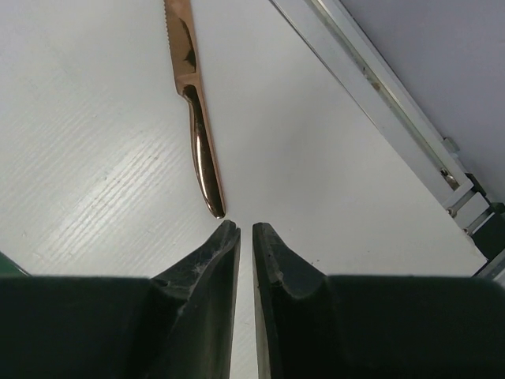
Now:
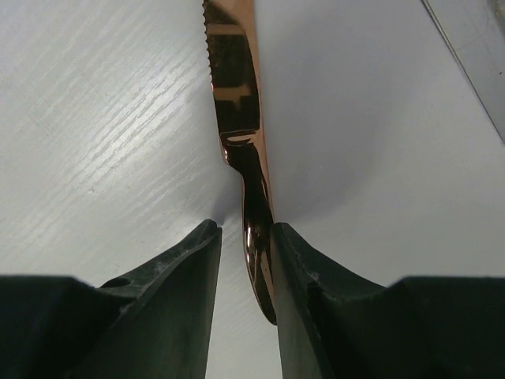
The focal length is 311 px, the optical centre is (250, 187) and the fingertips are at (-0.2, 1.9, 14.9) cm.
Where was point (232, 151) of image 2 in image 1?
[182, 88]
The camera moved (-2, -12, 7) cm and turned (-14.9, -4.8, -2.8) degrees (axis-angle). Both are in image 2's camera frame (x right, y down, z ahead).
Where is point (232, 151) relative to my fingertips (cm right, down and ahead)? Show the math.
Match in image 1: (182, 88)
Lens distortion: small
Corrected for the turn = (182, 88) rotated by (14.9, 4.8, 2.8) degrees = (210, -12)
Parallax in y = -12 - 151 = -163 px
Pixels from centre = -12 - 187 = -199 px
Depth = (focal length * move down - pixels from centre * move ahead) / parallax = (311 * (-12) - (-199) * 7) / (-163) = (-3732 - (-1393)) / (-163) = -2339 / (-163) = 14.3 cm
Right of the camera = (x - centre x) * depth / focal length = (232 - 250) * 14.3 / 311 = -0.8 cm
Down from the camera = (y - centre y) * depth / focal length = (151 - 187) * 14.3 / 311 = -1.7 cm
Offset = (right, down, depth) - fingertips = (-0.8, -1.7, 14.3) - (-0.2, 1.9, 14.9) = (-0.6, -3.6, -0.6) cm
Between the fingers? no
